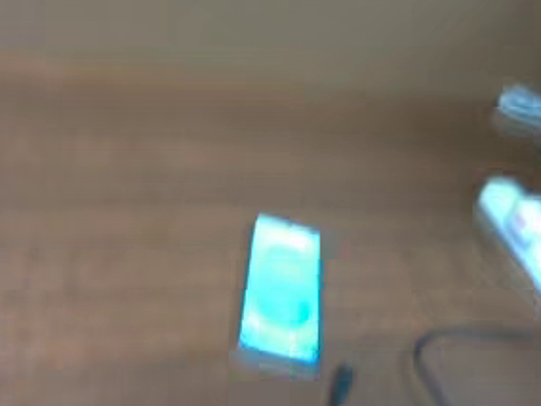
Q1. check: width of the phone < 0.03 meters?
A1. No

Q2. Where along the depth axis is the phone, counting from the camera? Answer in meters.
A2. 0.531 meters

